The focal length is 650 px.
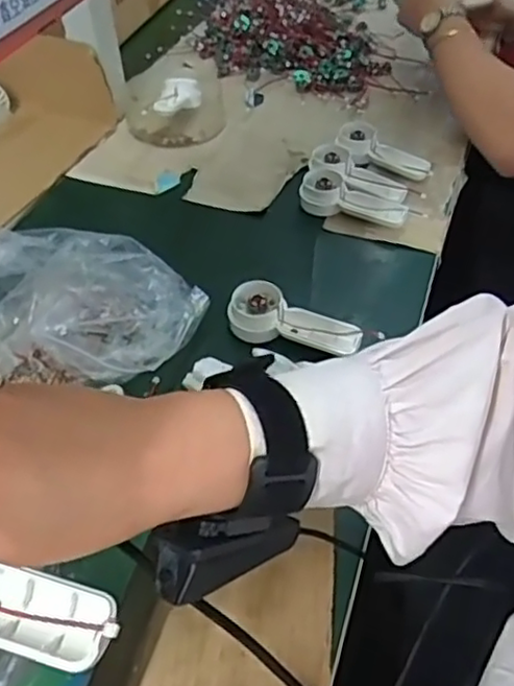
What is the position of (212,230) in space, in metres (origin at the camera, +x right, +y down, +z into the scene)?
(-0.044, -0.114, 0.649)

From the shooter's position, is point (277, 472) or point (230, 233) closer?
point (277, 472)

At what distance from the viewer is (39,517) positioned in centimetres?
25.9

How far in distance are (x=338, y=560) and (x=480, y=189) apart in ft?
1.580

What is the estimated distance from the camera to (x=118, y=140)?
73.3cm

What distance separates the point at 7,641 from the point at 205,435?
0.114 meters

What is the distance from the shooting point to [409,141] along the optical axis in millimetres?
715

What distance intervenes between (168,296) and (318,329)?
12.5cm

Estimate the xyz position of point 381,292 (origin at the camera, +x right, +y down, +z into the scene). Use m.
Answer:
(0.117, -0.048, 0.601)

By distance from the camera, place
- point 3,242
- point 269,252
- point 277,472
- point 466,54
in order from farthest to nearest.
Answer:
point 466,54 > point 269,252 > point 3,242 > point 277,472

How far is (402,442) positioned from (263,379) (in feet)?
0.242

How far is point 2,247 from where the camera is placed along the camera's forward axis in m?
0.557

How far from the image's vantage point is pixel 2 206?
701 mm

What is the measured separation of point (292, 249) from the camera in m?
0.629

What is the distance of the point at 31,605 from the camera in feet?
1.008

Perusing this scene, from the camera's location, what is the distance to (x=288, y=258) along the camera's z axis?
62.6 cm

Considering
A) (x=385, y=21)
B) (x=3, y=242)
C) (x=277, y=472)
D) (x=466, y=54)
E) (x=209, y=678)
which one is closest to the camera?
(x=277, y=472)

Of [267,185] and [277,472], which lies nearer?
[277,472]

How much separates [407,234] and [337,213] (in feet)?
0.241

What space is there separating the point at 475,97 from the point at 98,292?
46.0 centimetres

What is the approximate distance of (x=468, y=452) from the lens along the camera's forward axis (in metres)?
0.304

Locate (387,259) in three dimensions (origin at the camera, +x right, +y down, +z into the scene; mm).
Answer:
(124, -80, 606)
